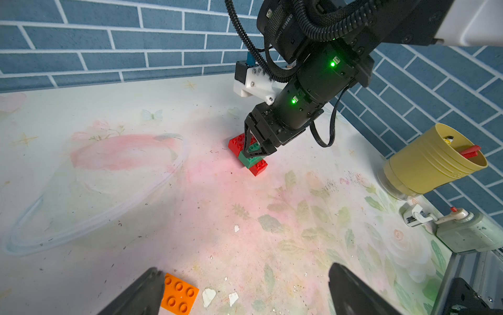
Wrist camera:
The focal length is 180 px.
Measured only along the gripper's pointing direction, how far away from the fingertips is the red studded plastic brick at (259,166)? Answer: 25.4 cm
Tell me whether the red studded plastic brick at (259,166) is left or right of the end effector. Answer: right
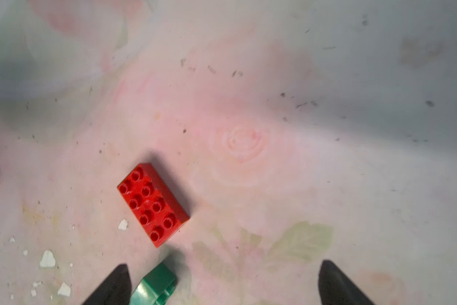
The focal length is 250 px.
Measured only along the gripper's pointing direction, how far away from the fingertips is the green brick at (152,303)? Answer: 5.8 cm
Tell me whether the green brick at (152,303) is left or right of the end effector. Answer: left
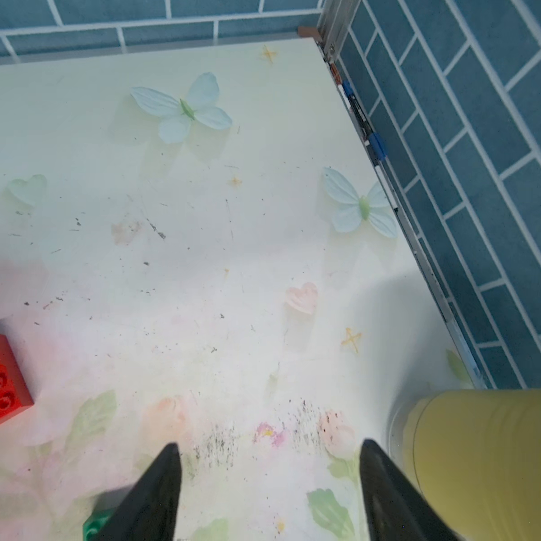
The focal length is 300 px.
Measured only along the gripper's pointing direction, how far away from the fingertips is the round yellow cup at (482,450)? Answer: 8.2 cm
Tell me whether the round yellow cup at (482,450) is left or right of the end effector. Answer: right
